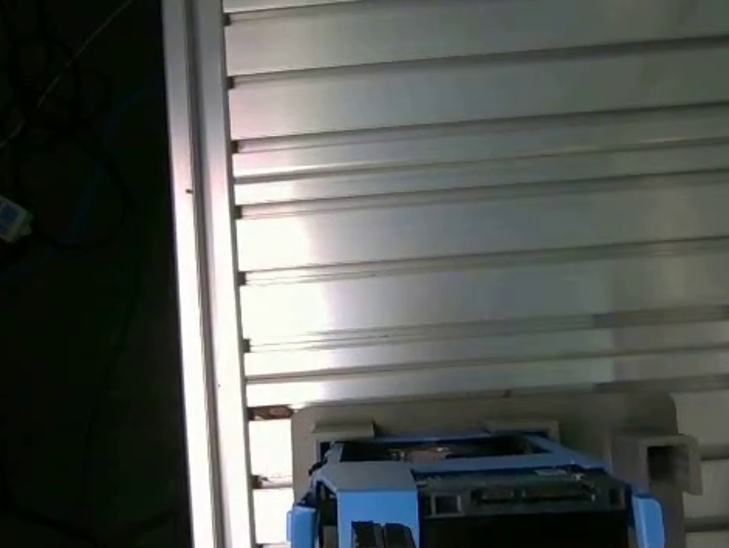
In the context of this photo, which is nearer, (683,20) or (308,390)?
(308,390)

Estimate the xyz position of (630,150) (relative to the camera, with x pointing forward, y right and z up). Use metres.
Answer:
(0.369, 0.156, 0.072)

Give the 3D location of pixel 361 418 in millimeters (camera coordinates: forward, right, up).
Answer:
(344, -2, -82)

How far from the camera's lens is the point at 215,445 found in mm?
352

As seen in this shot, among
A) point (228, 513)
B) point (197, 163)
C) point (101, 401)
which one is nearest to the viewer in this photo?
point (228, 513)

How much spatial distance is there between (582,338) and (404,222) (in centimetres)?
12.3

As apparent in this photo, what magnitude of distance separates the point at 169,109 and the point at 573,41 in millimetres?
244

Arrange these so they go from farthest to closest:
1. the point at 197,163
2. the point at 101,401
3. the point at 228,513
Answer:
the point at 101,401 → the point at 197,163 → the point at 228,513

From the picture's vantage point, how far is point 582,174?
367mm

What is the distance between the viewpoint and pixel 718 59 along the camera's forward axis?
0.375 m

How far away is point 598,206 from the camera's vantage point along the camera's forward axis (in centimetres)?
36.5

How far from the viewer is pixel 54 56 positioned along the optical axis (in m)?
1.242

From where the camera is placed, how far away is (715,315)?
0.357 meters

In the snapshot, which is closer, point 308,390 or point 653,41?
point 308,390

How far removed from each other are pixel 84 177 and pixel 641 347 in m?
1.146

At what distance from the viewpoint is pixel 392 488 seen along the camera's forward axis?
0.196m

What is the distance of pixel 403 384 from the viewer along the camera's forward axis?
0.353m

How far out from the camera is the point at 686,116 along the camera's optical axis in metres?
0.371

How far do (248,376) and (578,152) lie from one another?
0.769ft

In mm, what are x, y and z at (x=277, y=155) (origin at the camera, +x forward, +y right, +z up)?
(369, -52, 70)

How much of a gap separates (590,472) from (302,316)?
0.192 metres

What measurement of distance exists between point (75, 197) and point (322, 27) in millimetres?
998

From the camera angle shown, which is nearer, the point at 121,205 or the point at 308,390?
the point at 308,390
